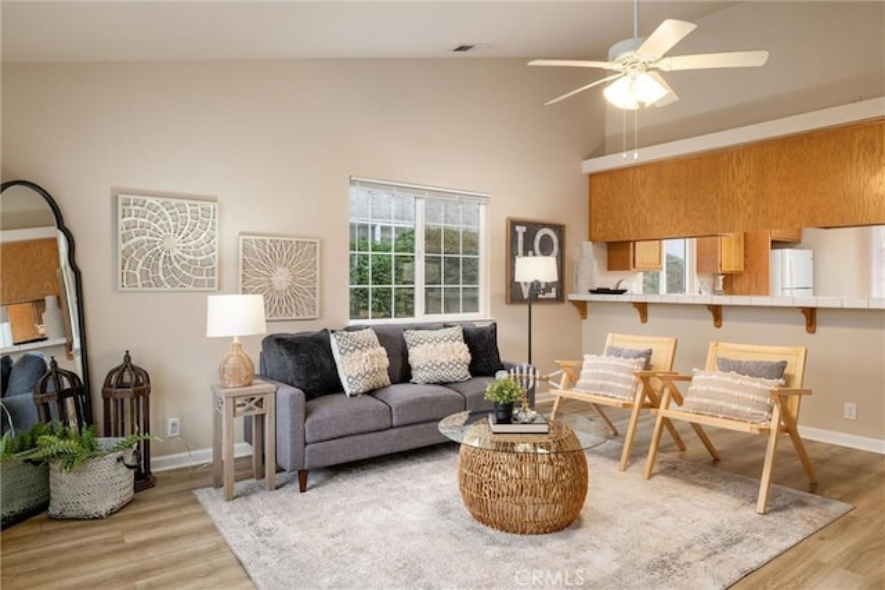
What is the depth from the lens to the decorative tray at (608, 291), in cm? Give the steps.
Opposite edges: (589, 290), (626, 292)
Actual size across the view: about 38.9 cm
Size in the image = sqrt((626 - 589)^2 + (292 - 290)^2) = 37 px
Focal length: about 570 px
Depth = focal length * actual size / size in the image = 570 * 38.9 / 37 = 599.3 cm
